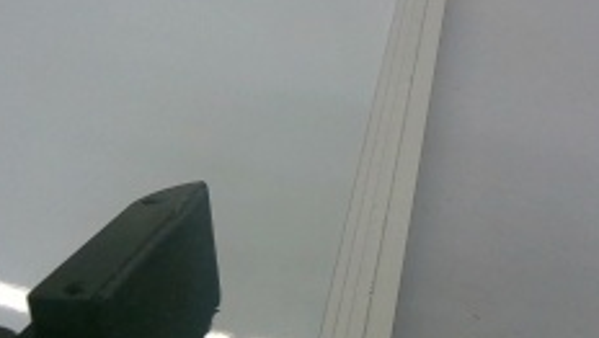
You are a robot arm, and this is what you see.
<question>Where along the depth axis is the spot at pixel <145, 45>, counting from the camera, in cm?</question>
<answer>19.8 cm.</answer>
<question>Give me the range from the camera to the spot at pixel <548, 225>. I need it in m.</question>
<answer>0.155 m.</answer>
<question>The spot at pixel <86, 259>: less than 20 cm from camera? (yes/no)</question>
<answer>Yes.</answer>
